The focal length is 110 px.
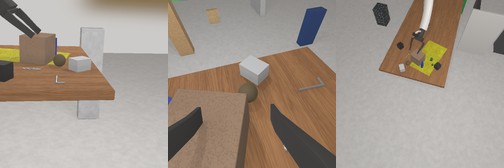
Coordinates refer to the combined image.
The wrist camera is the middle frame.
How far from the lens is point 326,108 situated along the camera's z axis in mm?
246

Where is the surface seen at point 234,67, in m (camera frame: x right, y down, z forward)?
(-0.050, -0.046, 0.330)

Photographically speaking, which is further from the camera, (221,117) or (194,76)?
(194,76)

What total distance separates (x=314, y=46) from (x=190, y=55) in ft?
6.574

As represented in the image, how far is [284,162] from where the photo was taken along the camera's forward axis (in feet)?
0.623

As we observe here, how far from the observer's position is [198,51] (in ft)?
6.208

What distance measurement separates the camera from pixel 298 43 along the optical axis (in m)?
1.919

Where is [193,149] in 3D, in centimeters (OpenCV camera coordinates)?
(-6.1, 6.8, 12.0)

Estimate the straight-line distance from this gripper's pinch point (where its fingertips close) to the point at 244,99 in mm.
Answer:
26

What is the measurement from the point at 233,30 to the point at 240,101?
2415 mm

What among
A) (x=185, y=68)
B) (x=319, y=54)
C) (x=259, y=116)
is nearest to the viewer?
(x=259, y=116)

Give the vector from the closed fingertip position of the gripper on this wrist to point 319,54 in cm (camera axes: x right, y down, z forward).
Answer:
(104.7, -48.3, 162.9)

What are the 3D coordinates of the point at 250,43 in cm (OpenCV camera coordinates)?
(-1.8, -69.2, 198.7)

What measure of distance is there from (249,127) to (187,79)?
21.1 cm

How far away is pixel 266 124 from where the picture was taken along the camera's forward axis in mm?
228

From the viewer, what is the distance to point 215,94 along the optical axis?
16.1 cm

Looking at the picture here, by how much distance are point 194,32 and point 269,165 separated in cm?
265.7

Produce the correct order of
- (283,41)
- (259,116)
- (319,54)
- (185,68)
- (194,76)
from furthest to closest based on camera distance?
(283,41) → (319,54) → (185,68) → (194,76) → (259,116)

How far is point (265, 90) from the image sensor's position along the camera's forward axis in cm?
28.0

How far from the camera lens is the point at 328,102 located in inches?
10.03

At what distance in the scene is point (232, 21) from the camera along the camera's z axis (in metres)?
2.535

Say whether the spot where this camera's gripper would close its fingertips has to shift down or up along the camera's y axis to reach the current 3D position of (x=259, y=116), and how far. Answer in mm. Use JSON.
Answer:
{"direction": "down", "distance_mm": 34}

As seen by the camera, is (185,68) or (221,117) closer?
(221,117)

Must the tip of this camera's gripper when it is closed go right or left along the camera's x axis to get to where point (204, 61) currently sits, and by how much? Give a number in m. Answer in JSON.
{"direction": "left", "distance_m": 0.689}

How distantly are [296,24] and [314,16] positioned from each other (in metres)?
0.892

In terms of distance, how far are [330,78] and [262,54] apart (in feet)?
5.177
